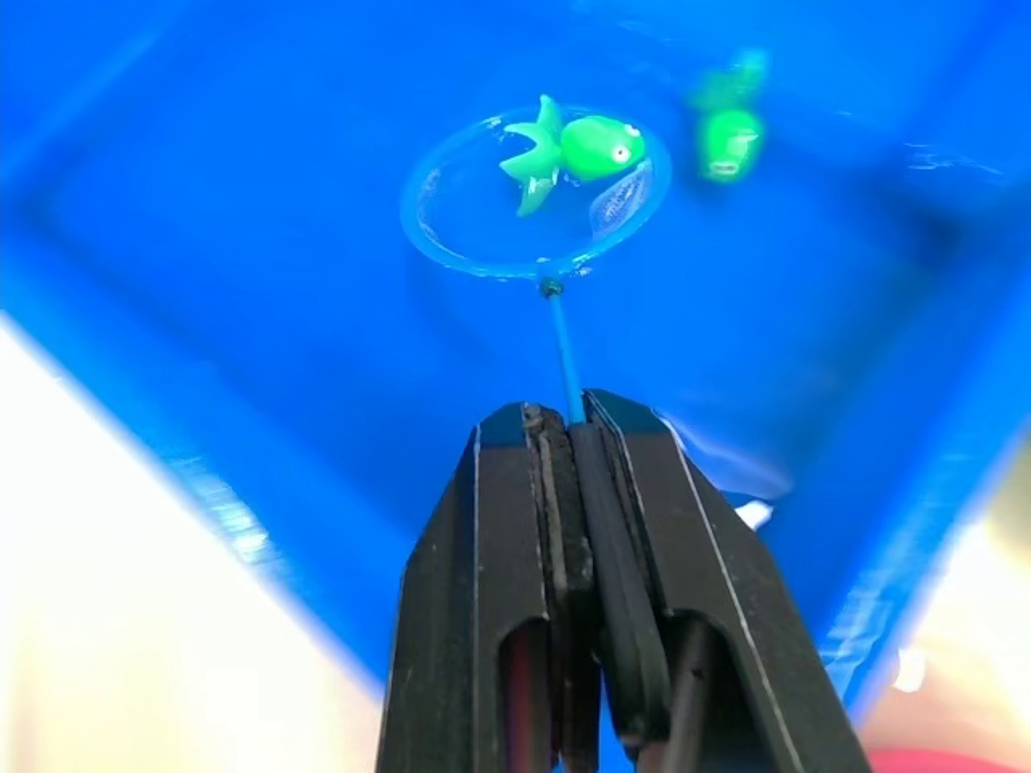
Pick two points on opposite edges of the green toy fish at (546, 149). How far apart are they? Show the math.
Real span ≈ 3.2 cm
Edges: (502, 170), (612, 119)
Apparent span = √((612 - 502)² + (170 - 119)²) = 121 px
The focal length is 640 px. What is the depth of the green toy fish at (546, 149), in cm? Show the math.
Depth = focal length × real span / apparent span = 640 × 3.2 / 121 = 16.9 cm
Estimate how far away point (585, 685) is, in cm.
6.1
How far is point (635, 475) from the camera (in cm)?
6.9
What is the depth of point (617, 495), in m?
0.07
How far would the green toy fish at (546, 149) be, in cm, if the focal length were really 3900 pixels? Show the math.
Depth = focal length × real span / apparent span = 3900 × 3.2 / 121 = 103.1 cm
